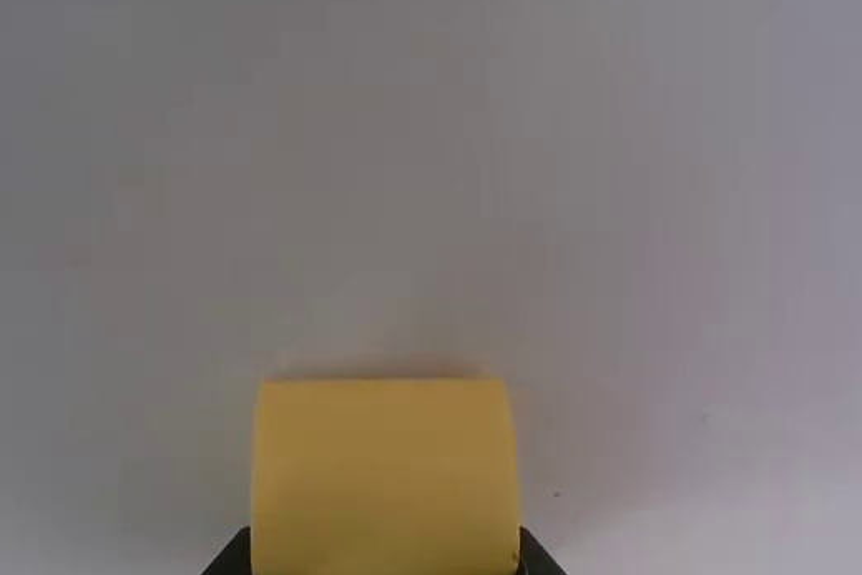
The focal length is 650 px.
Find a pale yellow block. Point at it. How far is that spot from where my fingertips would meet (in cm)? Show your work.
Where the fingertips would meet: pixel (374, 565), depth ≈ 9.5 cm
Pale yellow block: pixel (384, 530), depth ≈ 7.6 cm
Forward = object depth - fingertip depth = 7.6 - 9.5 = -1.9 cm
Right of the fingertips ≈ 0.1 cm
Down from the fingertips ≈ -1.1 cm
Distance = √(forward² + right² + down²) = √((-1.9)² + 0.1² + (-1.1)²) = 2.2 cm
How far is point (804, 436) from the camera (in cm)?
10.6
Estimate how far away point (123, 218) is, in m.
0.074
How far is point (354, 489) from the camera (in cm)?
7.7
